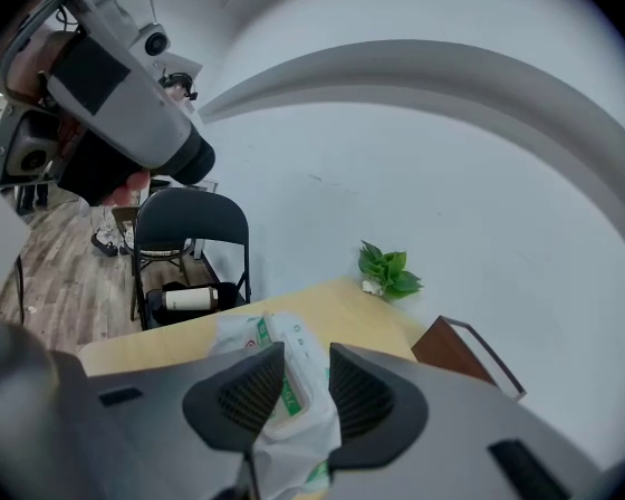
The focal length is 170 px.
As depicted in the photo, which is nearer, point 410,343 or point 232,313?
point 232,313

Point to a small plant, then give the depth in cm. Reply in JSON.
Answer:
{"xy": [387, 268], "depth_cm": 43.2}

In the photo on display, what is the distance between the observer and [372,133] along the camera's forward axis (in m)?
0.521

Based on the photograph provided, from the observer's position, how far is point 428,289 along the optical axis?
0.424 m

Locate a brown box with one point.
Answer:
(465, 357)

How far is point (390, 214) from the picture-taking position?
1.630 feet

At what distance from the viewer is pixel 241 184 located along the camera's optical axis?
3.368ft

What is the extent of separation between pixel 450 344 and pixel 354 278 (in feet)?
1.165

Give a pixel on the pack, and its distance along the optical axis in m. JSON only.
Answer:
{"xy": [241, 332], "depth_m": 0.169}

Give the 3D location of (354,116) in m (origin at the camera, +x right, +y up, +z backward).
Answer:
(0.162, 0.517, -0.556)

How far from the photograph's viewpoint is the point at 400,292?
1.448ft

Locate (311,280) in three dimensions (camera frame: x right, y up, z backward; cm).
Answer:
(-0.2, -12.5, -67.5)

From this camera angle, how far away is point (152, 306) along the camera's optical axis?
1.433 ft

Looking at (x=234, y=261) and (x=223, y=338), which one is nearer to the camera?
(x=223, y=338)

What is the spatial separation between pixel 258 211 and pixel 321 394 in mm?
905

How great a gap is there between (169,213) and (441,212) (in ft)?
2.835

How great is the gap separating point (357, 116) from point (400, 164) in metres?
0.271

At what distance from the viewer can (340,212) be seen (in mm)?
600

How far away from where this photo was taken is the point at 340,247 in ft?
1.965

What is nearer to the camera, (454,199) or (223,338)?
(223,338)
